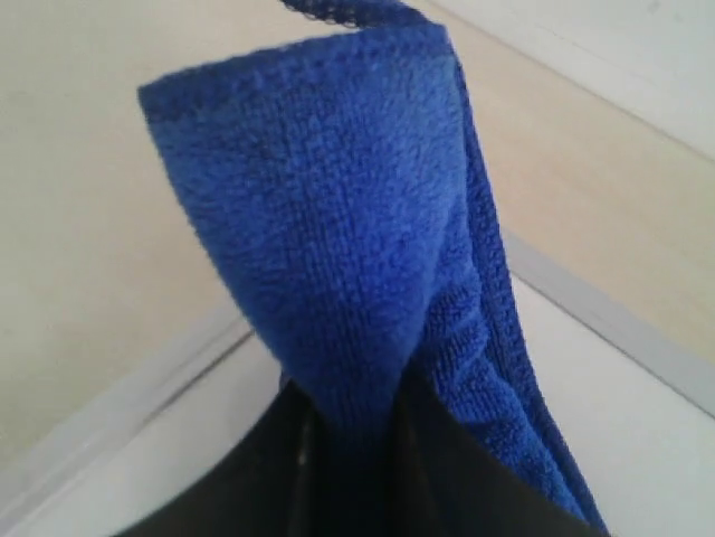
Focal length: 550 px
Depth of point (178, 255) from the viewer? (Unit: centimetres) The camera is 19.1 centimetres from point (178, 255).
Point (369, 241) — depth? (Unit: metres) 0.083 metres, roughly.
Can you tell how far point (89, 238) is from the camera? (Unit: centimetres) 19.3 centimetres, roughly.
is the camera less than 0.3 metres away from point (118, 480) yes
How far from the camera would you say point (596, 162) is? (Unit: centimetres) About 24.2 centimetres from the camera.
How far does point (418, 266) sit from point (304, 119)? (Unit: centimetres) Roughly 3.0 centimetres in a straight line.
